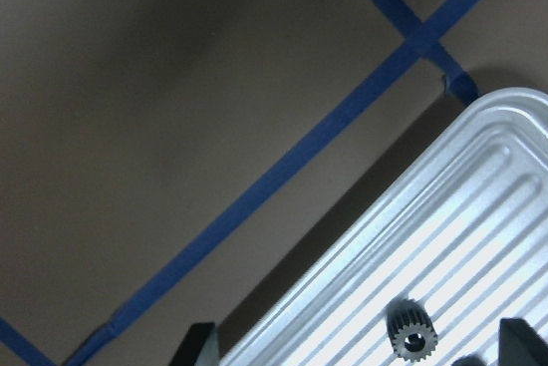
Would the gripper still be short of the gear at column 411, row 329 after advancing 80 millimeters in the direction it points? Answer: no
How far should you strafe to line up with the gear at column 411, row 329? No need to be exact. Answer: 30 millimeters to the right.
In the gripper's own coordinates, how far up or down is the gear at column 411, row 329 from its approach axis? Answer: 25 millimeters down.
